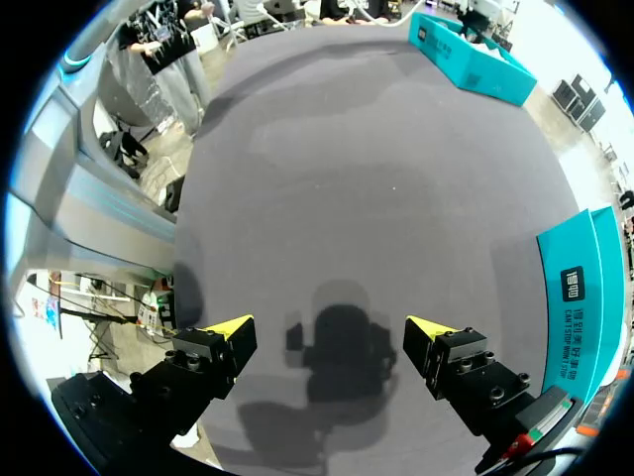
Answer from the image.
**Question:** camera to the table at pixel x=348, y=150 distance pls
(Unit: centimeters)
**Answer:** 30.5

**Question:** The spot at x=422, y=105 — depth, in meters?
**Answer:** 0.330

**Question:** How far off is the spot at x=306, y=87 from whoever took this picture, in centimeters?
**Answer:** 36.1

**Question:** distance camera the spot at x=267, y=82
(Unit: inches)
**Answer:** 15.0

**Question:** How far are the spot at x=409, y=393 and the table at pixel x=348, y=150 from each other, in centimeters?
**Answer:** 36.6

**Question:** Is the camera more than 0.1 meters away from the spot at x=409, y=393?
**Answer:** yep

